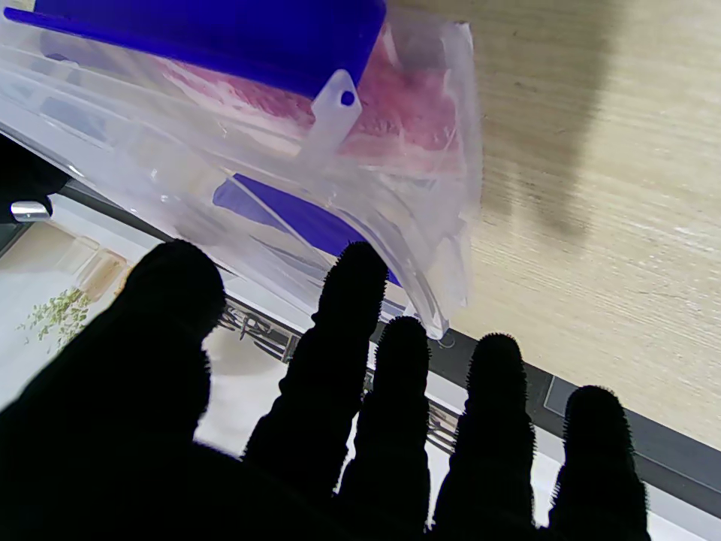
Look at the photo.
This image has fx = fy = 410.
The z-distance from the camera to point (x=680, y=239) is 159 millimeters.
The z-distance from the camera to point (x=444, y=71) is 135 millimeters.
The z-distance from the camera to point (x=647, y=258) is 179 millimeters.
